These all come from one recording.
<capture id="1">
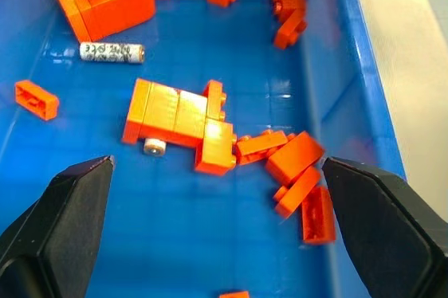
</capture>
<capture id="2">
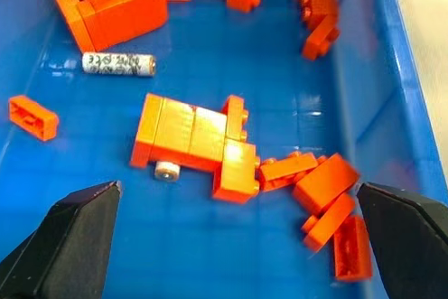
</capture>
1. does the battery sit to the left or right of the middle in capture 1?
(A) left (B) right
(A) left
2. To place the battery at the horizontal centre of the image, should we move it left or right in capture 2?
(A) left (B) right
(B) right
